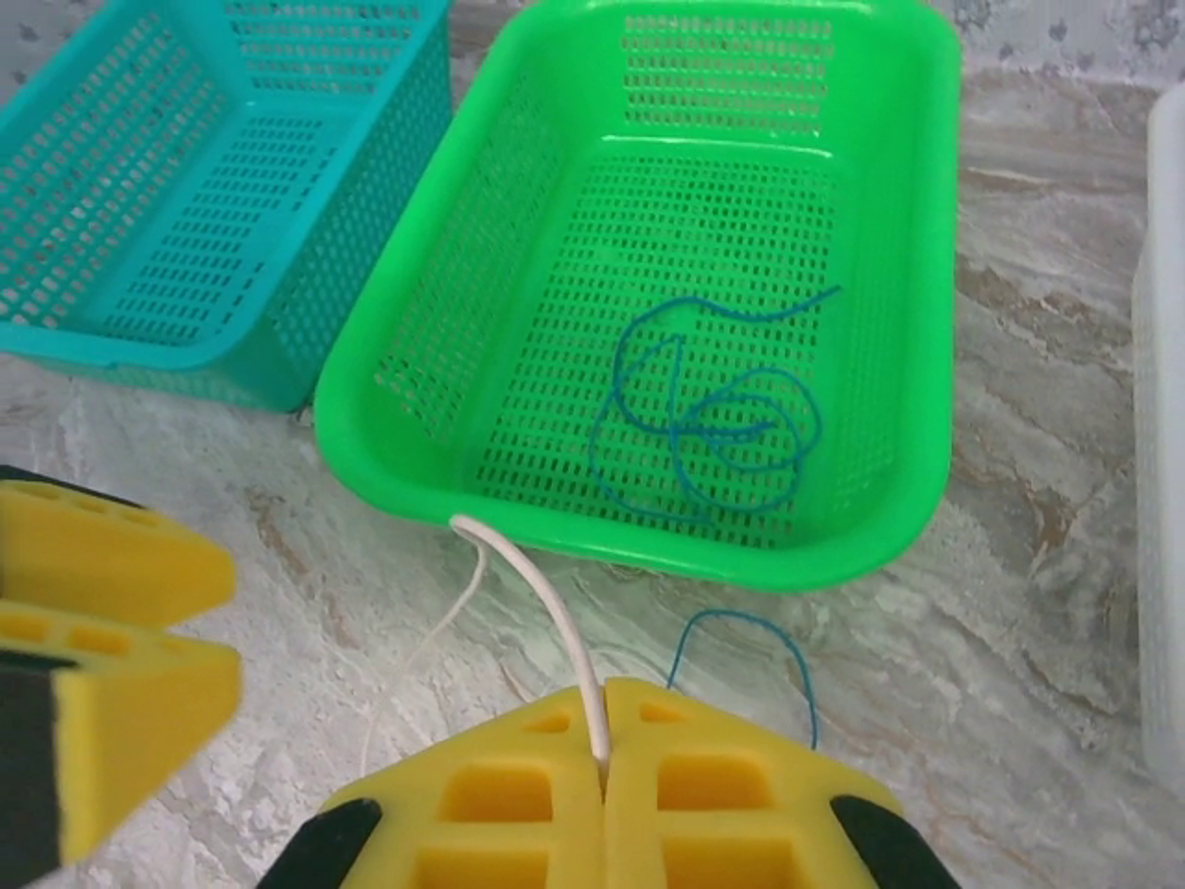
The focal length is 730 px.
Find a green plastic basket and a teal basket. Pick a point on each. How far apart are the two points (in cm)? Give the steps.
Green plastic basket: pixel (743, 156), depth ≈ 49.2 cm
Teal basket: pixel (215, 158), depth ≈ 57.2 cm
Difference in the image plane ≈ 40.5 cm
Depth difference = 57.2 − 49.2 = 8.0 cm
Total distance = √(difference in the image plane² + depth difference²) = √(40.5² + 8.0²) = 41.3 cm
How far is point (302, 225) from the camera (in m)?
0.363
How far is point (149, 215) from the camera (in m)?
0.537
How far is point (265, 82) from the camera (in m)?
0.587
